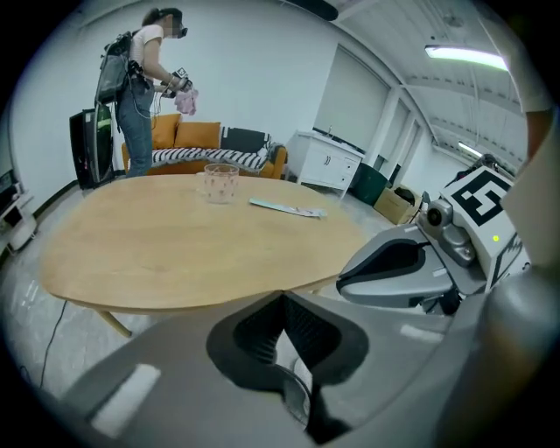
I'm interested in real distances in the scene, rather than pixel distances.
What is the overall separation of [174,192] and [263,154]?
121.6 centimetres

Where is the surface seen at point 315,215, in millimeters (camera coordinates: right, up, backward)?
(101, 29, -393)

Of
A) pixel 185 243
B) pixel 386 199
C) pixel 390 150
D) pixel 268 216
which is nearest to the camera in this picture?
pixel 185 243

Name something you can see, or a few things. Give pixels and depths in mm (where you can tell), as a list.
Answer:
- person (144,80)
- wrapper (284,208): 382 mm
- clear cup (220,183)
- orange sofa (197,136): 1166 mm

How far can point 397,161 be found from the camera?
2.485m

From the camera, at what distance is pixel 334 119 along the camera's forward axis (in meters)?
1.773

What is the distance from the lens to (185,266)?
0.172 m

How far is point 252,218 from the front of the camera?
0.312 metres

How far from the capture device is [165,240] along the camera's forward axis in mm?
195

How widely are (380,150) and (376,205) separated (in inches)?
56.63

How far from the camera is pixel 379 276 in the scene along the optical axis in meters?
0.107

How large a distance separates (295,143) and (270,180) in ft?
4.978

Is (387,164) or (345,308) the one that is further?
(387,164)

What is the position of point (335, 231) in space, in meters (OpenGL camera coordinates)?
(0.150, -0.018, -0.356)

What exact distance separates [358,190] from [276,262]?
8.807ft

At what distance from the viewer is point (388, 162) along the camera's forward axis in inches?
104.54

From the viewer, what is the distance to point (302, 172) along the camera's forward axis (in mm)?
1649

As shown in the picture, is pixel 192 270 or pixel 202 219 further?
pixel 202 219
